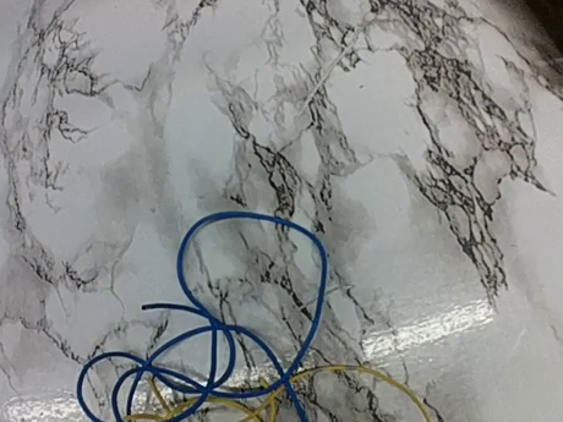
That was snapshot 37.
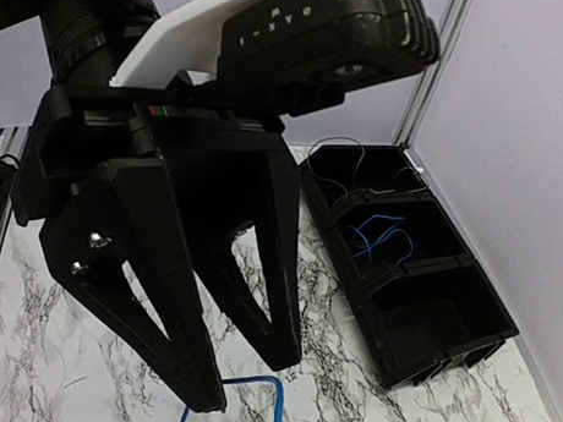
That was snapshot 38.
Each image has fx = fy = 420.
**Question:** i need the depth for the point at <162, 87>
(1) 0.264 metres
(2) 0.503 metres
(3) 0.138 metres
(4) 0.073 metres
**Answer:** (3) 0.138 metres

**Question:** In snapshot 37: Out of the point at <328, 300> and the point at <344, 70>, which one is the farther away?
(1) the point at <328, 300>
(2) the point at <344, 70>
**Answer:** (2) the point at <344, 70>

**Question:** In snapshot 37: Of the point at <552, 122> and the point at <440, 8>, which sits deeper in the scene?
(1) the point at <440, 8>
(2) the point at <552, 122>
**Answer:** (1) the point at <440, 8>

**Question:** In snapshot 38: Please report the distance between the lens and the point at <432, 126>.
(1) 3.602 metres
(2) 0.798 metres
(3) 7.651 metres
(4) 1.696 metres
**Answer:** (2) 0.798 metres

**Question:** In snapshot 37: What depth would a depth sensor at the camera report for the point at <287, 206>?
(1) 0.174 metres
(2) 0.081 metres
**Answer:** (1) 0.174 metres

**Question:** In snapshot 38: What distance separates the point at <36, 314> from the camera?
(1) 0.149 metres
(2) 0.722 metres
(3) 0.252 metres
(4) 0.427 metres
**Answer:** (4) 0.427 metres

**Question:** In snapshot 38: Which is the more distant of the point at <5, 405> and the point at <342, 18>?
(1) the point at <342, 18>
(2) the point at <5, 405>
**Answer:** (2) the point at <5, 405>

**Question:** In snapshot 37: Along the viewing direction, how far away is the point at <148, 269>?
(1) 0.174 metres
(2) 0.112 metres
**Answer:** (1) 0.174 metres

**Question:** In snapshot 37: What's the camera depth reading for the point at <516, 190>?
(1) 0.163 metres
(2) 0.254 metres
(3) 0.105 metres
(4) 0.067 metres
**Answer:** (1) 0.163 metres

